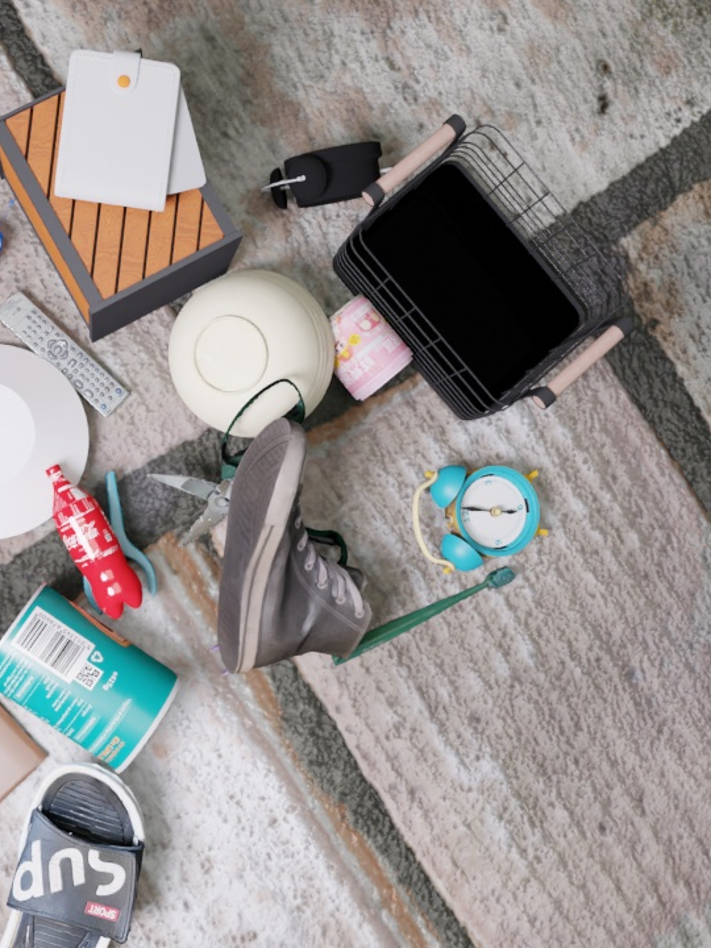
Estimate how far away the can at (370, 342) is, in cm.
109.6
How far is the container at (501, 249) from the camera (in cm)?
108.2
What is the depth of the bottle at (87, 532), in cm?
103.9
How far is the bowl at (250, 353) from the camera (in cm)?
104.9
